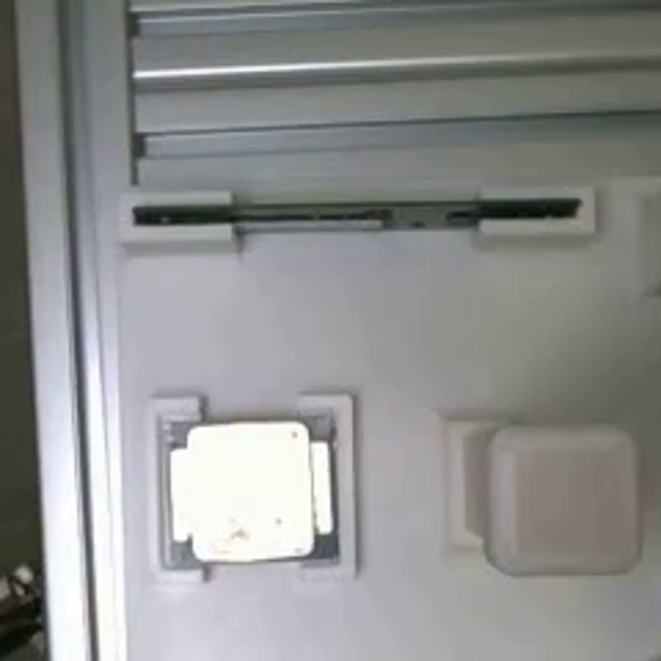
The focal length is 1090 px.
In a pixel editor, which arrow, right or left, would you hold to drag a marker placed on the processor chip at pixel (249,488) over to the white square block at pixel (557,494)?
right

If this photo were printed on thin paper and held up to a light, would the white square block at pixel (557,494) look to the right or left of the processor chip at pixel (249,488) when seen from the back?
left

